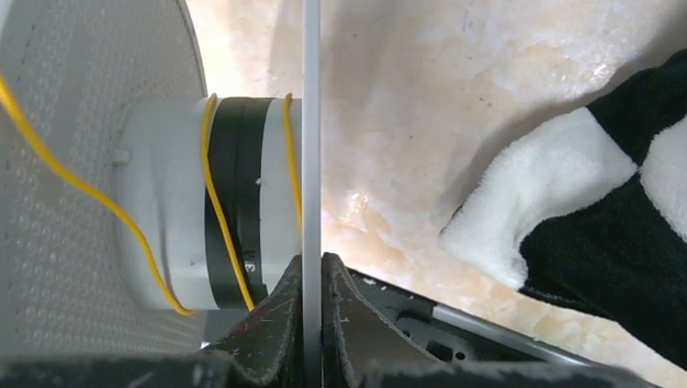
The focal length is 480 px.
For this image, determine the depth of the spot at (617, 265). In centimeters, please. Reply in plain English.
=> The distance from the camera to the spot at (617, 265) is 20.0 cm.
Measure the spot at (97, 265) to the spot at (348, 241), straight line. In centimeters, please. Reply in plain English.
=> The straight-line distance between the spot at (97, 265) and the spot at (348, 241) is 21.5 cm.
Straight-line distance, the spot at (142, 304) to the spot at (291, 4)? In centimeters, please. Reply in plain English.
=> The spot at (142, 304) and the spot at (291, 4) sit about 21.0 cm from each other.
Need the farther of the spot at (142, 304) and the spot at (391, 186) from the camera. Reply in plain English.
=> For the spot at (142, 304) versus the spot at (391, 186), the deeper object is the spot at (391, 186).
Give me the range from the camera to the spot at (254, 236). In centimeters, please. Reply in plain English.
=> The spot at (254, 236) lies at roughly 16.2 cm from the camera.
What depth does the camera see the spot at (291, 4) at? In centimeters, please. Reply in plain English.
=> Along the camera's viewing axis, the spot at (291, 4) is 29.9 cm out.
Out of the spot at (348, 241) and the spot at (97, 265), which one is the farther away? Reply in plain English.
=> Of the spot at (348, 241) and the spot at (97, 265), the one with the larger depth is the spot at (348, 241).
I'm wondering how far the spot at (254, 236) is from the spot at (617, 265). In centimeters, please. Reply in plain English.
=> The vector from the spot at (617, 265) to the spot at (254, 236) has a length of 15.1 cm.
